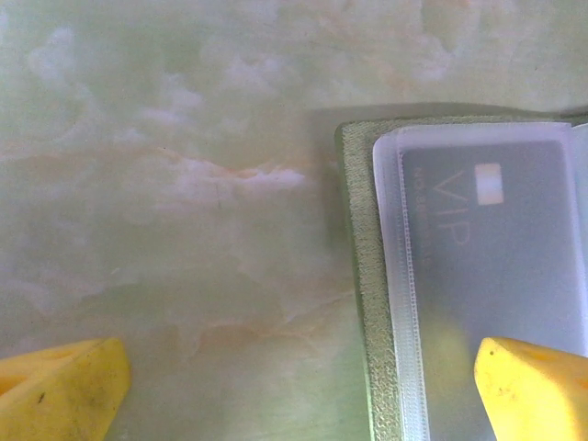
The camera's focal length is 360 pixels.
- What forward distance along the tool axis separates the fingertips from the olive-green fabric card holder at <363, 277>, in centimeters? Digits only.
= 1.0
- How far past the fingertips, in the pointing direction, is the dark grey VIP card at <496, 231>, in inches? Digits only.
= 0.8
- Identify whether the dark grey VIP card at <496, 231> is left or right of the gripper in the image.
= right
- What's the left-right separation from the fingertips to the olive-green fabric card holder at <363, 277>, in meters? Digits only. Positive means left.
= -0.018
